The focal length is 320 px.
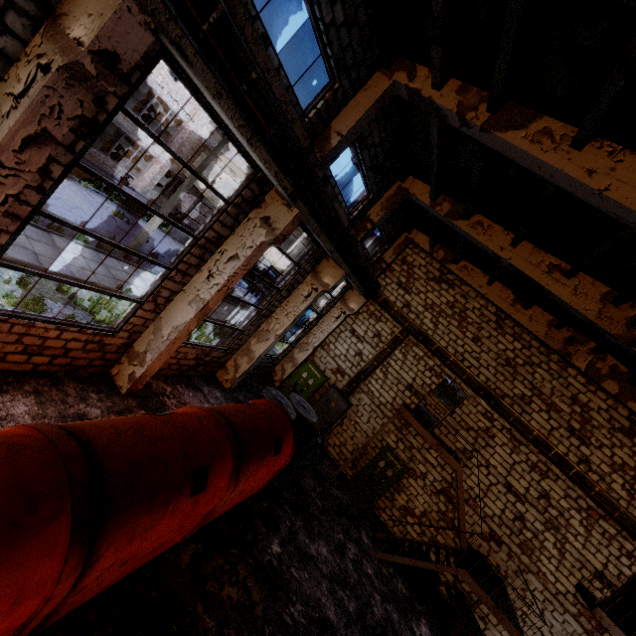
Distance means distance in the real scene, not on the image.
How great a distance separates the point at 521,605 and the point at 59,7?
19.6 meters

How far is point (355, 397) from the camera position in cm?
1527

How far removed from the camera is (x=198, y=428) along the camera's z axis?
584 centimetres

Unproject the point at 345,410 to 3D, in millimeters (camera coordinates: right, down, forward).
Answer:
(1271, 4321, 14789)

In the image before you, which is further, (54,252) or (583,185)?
(54,252)

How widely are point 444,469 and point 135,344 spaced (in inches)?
503

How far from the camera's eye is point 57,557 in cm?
328

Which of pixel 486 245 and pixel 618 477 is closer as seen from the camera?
pixel 486 245

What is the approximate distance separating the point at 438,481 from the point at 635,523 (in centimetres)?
652

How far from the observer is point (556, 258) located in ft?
31.1

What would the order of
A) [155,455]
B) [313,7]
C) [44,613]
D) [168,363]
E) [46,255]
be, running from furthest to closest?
[46,255] > [168,363] > [313,7] > [155,455] > [44,613]

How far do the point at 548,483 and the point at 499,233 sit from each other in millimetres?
9879

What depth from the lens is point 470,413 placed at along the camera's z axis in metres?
13.6

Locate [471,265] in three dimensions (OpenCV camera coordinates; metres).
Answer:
(6.91, -2.35, 14.30)

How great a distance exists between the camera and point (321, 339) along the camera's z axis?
15.9 metres

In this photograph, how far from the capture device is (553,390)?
1281cm

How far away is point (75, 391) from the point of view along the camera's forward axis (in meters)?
7.13

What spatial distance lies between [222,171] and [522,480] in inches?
1065

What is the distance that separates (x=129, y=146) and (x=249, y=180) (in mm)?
28833

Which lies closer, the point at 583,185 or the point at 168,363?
the point at 583,185

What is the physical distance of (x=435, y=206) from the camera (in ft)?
35.9

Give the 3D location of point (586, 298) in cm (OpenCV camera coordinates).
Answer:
(766, -55, 906)

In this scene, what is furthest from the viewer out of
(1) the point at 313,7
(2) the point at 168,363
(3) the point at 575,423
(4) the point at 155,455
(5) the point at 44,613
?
(3) the point at 575,423
